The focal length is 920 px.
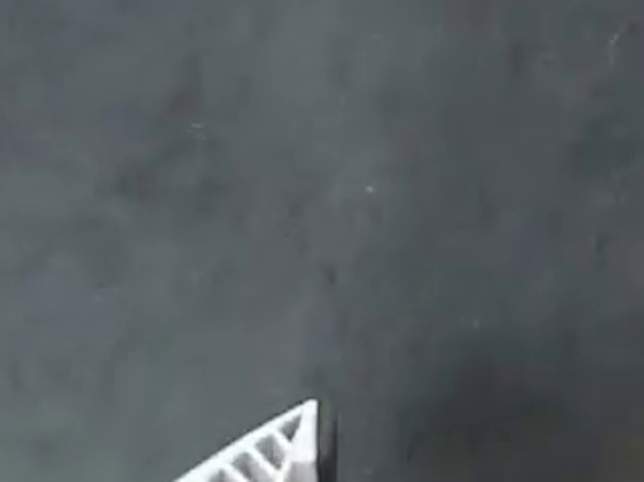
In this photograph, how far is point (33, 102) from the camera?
163mm

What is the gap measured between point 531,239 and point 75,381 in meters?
0.081

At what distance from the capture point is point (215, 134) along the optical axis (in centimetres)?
15.8

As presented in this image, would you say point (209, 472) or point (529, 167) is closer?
point (209, 472)

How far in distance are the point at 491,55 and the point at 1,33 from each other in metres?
0.084

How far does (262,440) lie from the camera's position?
0.116 meters

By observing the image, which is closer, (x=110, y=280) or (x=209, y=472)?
(x=209, y=472)

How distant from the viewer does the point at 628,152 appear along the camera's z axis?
0.483 ft

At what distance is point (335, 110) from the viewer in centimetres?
15.5

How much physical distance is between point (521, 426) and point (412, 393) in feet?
0.061

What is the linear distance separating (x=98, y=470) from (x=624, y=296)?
0.093m

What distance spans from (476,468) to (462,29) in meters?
0.072

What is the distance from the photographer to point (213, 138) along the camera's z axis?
0.158 metres

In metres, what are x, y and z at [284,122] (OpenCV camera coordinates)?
(-0.006, -0.020, 0.156)

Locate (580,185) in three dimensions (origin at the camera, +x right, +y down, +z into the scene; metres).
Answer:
(0.042, -0.009, 0.148)

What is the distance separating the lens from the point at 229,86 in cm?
15.8

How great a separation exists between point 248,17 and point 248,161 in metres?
0.024

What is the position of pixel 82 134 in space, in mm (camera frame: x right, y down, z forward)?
(-41, -18, 162)

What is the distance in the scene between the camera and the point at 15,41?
16.4 centimetres

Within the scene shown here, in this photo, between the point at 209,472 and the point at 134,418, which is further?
the point at 134,418

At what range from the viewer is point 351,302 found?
15.2 centimetres
